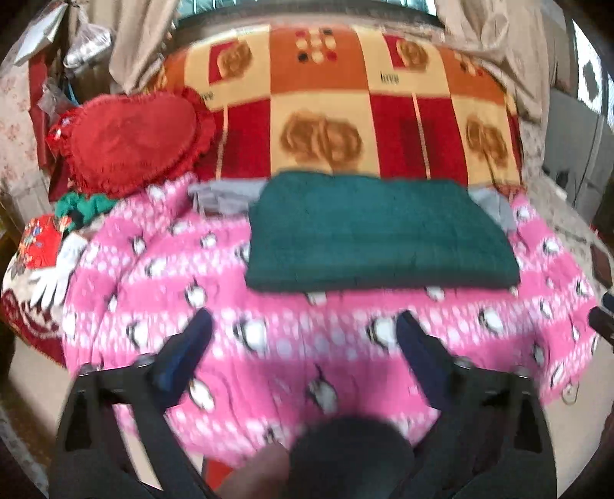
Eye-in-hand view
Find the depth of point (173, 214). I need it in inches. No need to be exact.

19 in

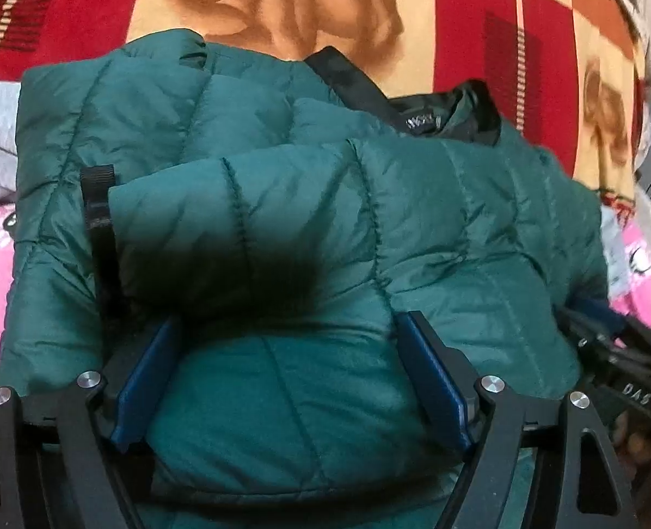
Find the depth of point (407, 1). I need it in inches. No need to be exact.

9 in

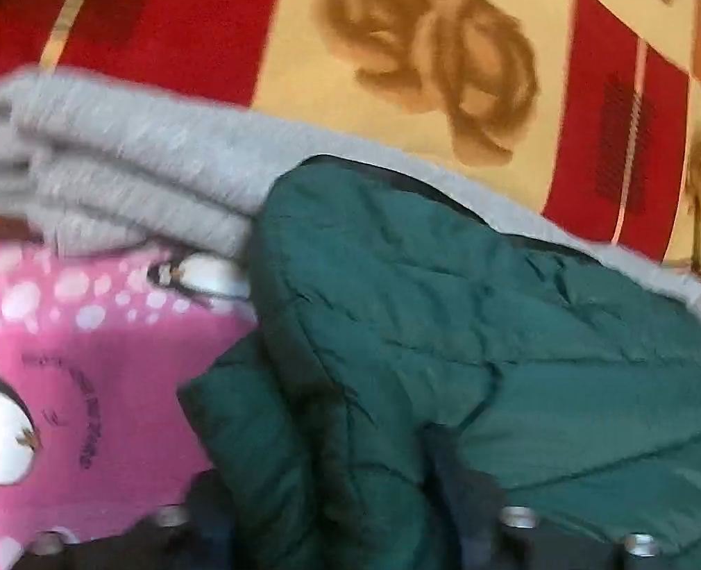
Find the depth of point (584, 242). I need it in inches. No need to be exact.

15 in

